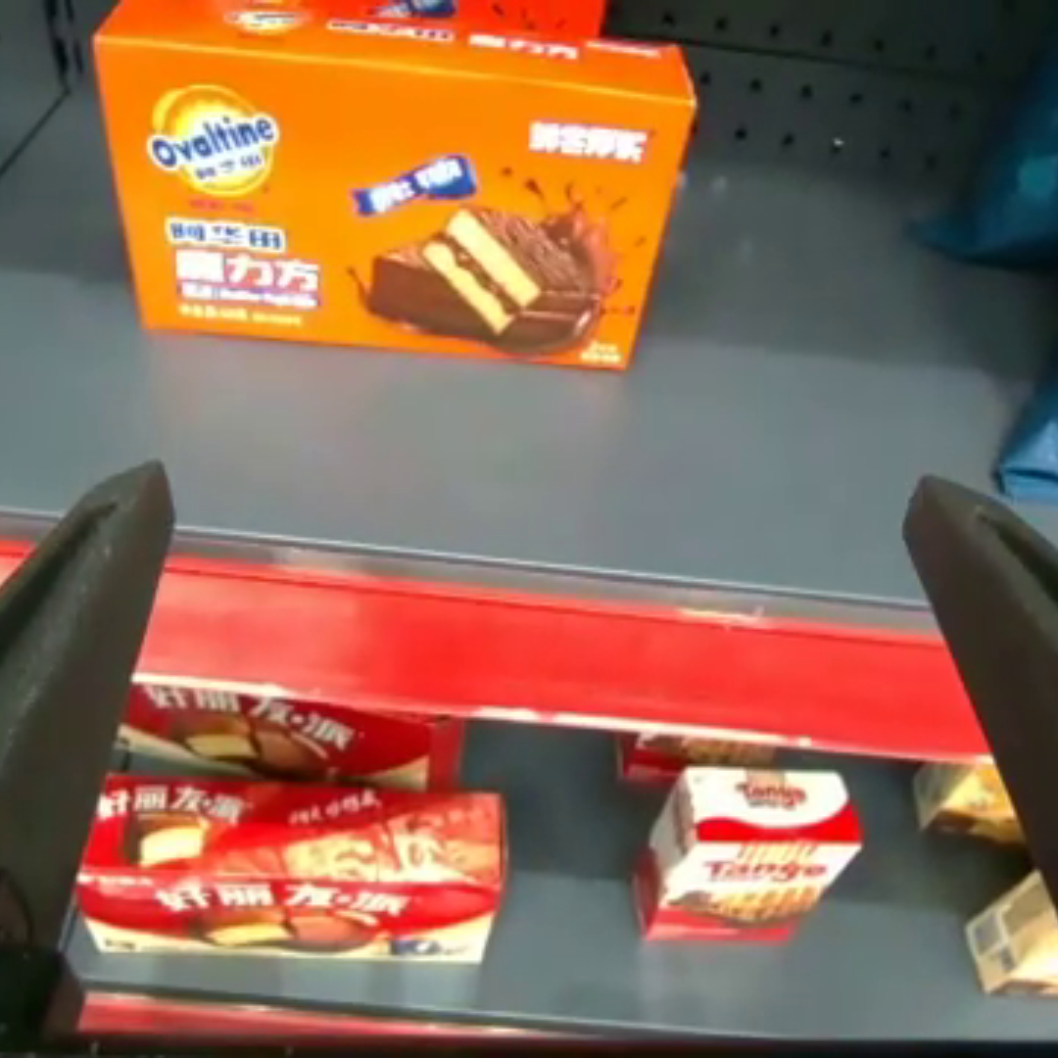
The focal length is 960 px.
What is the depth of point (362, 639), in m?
0.284
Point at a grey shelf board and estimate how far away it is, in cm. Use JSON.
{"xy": [712, 471], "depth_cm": 32.7}
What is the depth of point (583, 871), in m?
0.665
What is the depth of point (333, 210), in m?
0.312
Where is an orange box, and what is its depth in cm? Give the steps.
Pixel: (401, 174)
Endpoints: (114, 154), (667, 204)
Apparent size = sqrt((667 - 114)^2 + (204 - 154)^2) = 555 px
Actual size ≈ 17.5 cm
Distance = focal length * actual size / apparent size = 960 * 17.5 / 555 = 30.3 cm
